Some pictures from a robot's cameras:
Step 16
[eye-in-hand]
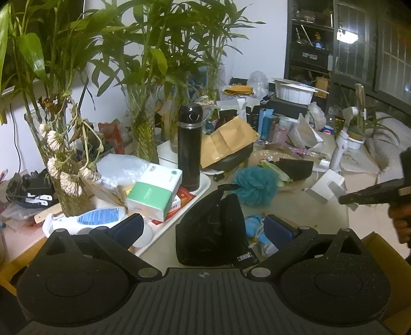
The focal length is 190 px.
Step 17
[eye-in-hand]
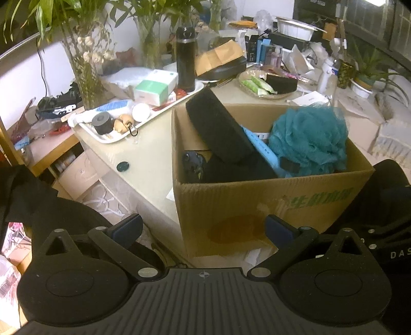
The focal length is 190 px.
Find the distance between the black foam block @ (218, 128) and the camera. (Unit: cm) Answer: 25.6
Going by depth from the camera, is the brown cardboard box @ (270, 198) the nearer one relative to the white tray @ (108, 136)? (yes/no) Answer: yes
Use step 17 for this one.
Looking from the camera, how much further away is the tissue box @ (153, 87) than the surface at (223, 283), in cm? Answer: 44.9
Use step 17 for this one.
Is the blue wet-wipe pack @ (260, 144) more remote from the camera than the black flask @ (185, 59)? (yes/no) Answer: no
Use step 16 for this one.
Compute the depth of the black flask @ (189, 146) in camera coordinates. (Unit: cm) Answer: 48.6
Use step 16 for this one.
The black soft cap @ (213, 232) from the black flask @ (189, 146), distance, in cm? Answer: 23.5
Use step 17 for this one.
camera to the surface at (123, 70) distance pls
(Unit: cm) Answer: 59.6
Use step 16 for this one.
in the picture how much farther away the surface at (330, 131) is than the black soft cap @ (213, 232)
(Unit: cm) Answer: 78.3
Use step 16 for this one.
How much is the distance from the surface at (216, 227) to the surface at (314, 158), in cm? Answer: 61.9
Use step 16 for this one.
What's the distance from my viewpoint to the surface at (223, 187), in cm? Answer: 47.5
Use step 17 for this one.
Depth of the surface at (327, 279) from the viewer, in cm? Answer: 4.8
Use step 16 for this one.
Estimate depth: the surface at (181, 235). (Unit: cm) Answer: 35.3
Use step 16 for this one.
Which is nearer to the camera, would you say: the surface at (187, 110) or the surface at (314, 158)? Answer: surface at (187, 110)
